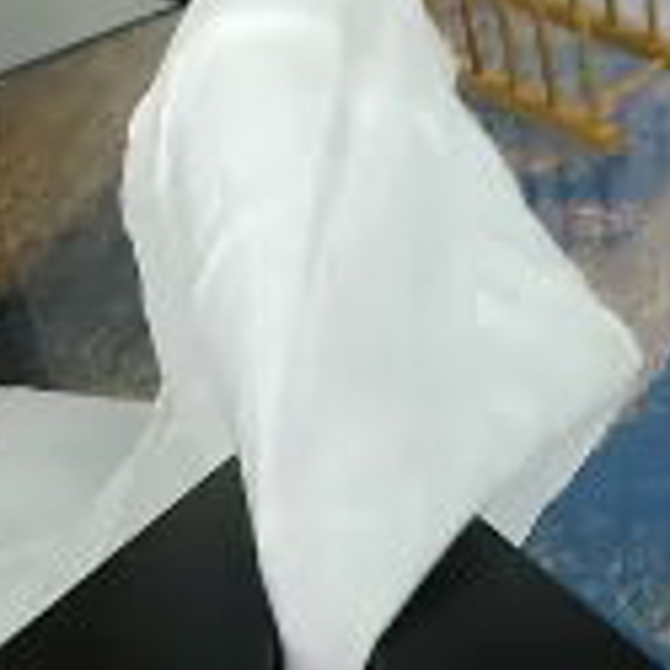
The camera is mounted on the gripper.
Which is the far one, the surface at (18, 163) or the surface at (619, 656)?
surface at (18, 163)
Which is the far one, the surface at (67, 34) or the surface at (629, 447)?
surface at (67, 34)
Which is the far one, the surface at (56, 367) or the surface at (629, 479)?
surface at (56, 367)
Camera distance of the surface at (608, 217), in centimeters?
79.0
